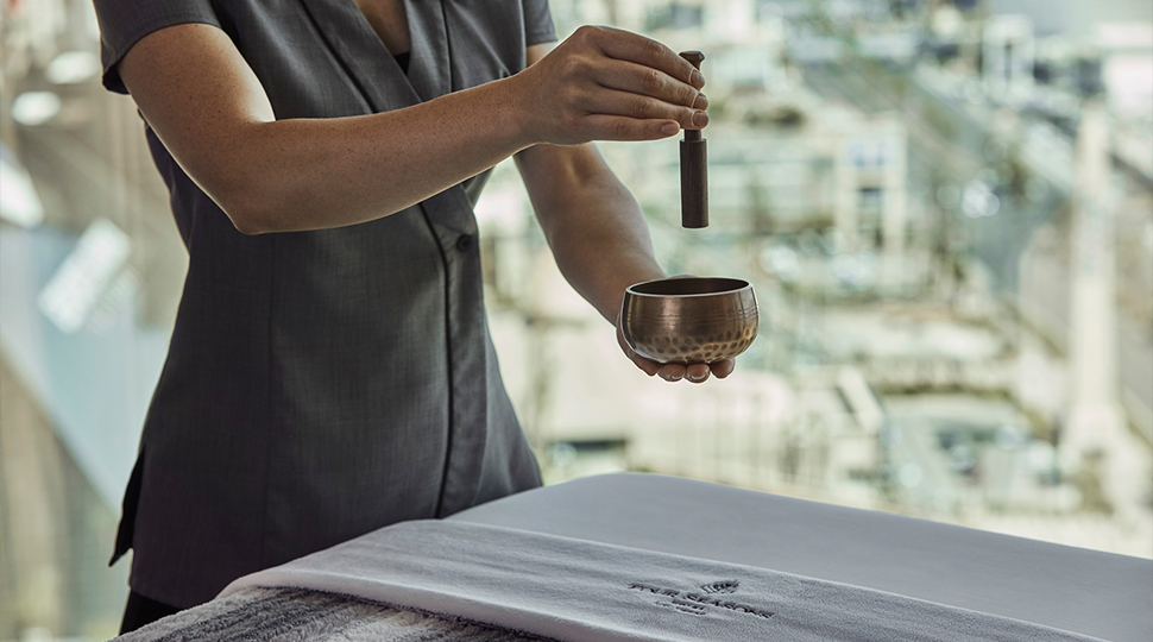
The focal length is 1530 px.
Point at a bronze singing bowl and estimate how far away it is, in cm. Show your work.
Pixel: (690, 319)
Endpoints: (621, 321), (758, 318)
Span in pixels = √((758 - 621)² + (321 - 318)²) = 137 px
Physical span ≈ 11.0 cm
Distance = focal length × physical span / span in pixels = 1530 × 11.0 / 137 = 122.8 cm
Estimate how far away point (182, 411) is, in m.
1.444
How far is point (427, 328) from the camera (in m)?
1.454
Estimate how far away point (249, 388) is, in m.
1.409
